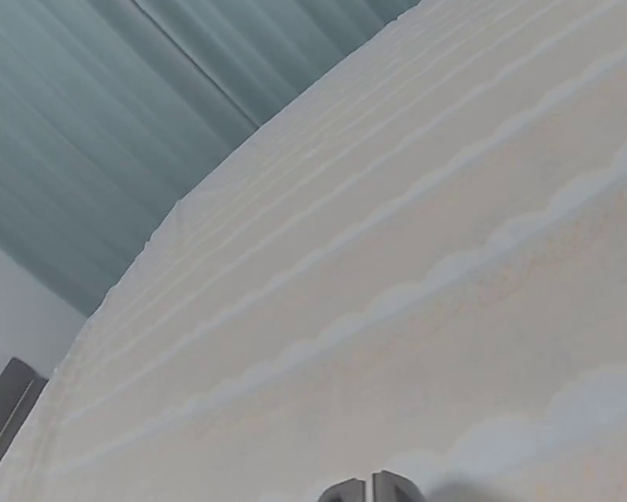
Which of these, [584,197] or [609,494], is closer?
[609,494]

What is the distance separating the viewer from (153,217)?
1.806 m

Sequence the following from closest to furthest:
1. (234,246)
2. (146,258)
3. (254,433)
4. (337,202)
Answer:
(254,433) → (337,202) → (234,246) → (146,258)

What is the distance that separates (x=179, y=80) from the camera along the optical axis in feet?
4.749

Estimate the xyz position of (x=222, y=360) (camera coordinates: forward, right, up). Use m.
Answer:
(0.245, -0.057, -0.067)

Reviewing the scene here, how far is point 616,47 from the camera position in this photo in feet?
0.563

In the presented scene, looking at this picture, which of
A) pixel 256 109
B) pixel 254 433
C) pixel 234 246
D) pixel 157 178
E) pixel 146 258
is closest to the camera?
pixel 254 433

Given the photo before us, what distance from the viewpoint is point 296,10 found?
127.1 centimetres

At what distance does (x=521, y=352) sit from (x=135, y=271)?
0.943 metres

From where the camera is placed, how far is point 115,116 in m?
1.546

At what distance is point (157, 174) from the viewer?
1684 mm

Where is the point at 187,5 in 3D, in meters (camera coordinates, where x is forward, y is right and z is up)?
(1.289, -0.453, 0.852)

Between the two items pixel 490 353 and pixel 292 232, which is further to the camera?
pixel 292 232

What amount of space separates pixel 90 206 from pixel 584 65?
2.014 m

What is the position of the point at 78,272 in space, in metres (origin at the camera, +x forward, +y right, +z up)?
(2.053, -1.266, -0.104)

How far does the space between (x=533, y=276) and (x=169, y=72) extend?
1.595 m

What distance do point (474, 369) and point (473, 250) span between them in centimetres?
5.4

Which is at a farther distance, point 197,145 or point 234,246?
point 197,145

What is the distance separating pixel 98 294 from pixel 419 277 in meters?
2.327

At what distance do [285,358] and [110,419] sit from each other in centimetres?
23.7

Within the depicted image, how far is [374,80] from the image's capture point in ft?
1.733

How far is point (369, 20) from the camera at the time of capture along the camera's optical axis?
1.257m

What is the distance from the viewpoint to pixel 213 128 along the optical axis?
1543mm
